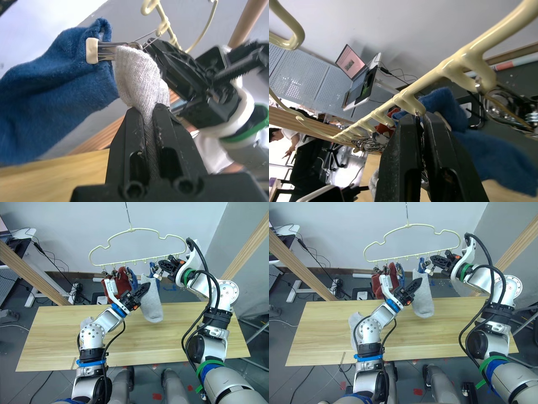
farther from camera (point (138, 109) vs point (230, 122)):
Point (230, 122)
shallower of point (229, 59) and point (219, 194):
Point (219, 194)
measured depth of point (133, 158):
6 centimeters
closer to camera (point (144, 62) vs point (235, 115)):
Point (144, 62)
